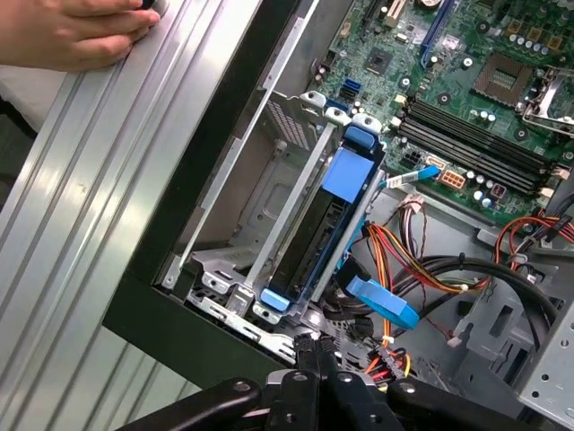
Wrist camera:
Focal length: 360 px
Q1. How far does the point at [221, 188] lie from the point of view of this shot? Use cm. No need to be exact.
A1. About 20cm.

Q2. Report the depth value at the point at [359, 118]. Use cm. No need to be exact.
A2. I'd say 20cm.

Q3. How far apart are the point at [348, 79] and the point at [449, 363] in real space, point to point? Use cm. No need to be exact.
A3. Roughly 28cm in a straight line.

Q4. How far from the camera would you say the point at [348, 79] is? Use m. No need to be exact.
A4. The point at [348, 79] sits about 0.33m away.

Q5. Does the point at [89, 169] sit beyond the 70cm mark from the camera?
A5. No.

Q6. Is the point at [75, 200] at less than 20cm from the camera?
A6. No.

